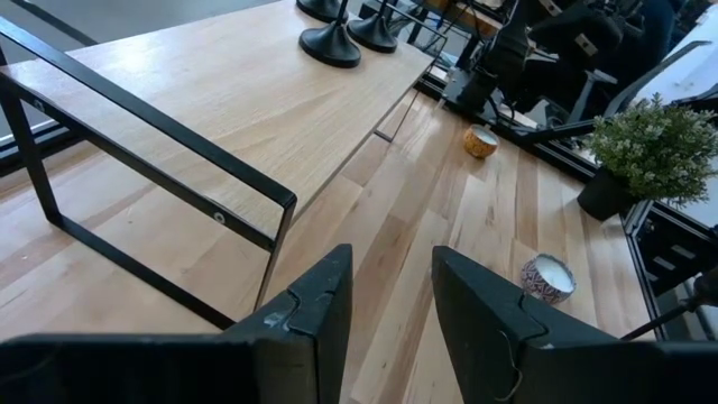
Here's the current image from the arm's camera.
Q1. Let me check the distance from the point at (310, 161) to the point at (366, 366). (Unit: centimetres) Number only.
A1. 19.4

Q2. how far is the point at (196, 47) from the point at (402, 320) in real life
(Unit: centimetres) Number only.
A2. 31.9

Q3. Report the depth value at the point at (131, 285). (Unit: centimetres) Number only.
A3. 30.2

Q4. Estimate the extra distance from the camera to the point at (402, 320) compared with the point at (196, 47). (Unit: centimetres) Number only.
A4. 6.9

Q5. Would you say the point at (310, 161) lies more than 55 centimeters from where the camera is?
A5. no

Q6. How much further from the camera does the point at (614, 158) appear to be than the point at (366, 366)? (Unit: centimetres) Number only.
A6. 25.9

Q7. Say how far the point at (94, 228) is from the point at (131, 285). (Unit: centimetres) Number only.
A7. 7.0

